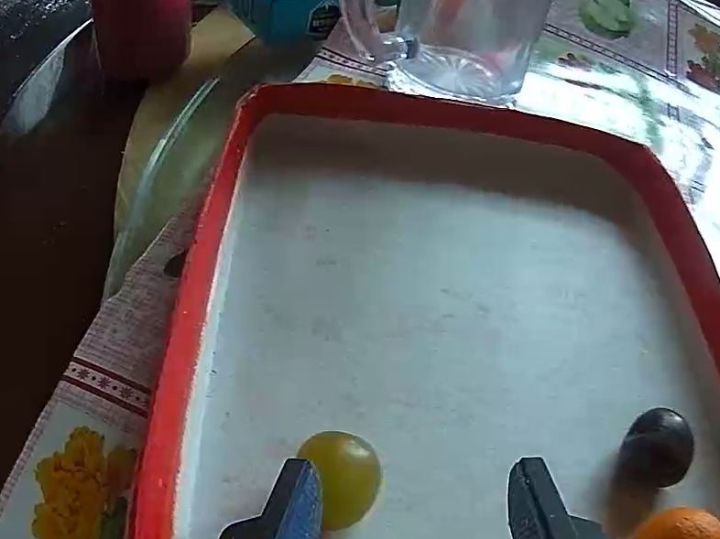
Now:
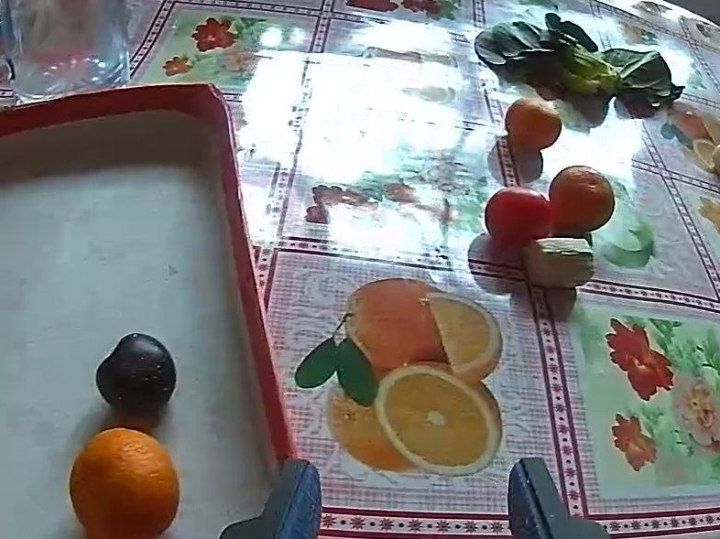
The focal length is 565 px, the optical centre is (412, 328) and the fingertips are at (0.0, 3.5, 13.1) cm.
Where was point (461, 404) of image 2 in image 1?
out of view
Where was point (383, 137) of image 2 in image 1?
out of view
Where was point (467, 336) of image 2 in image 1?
out of view
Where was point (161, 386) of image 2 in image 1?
[687, 464]
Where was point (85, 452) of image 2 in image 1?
[656, 527]
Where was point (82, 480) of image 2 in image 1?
out of view
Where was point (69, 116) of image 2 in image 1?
[488, 127]
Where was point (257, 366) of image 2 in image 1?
out of view
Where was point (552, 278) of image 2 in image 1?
out of view
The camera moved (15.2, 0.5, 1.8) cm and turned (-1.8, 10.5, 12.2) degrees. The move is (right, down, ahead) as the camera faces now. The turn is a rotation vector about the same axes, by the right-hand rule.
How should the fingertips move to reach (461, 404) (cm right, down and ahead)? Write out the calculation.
In image 1: out of view, so can't triangulate
Estimated depth ≈ 21.4 cm
Right of the camera = (x − centre x) × depth / focal length = (461 − 412) × 21.4 / 565 = 1.9 cm
Down from the camera = (y − centre y) × depth / focal length = (404 − 328) × 21.4 / 565 = 2.9 cm
From the fingertips = (right, down, depth) − fingertips = (1.9, 2.9, 21.4) − (0.0, 3.5, 13.1) = (1.9, -0.6, 8.3) cm
Would closing now pinch that exact spot? no
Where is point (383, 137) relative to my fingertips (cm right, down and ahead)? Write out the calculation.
In image 1: out of view, so can't triangulate
Estimated depth ≈ 31.2 cm
Right of the camera ≈ -1.7 cm
Down from the camera ≈ -11.0 cm
From the fingertips = (right, down, depth) − fingertips = (-1.7, -11.0, 31.2) − (0.0, 3.5, 13.1) = (-1.7, -14.5, 18.1) cm
Would closing now pinch that exact spot? no
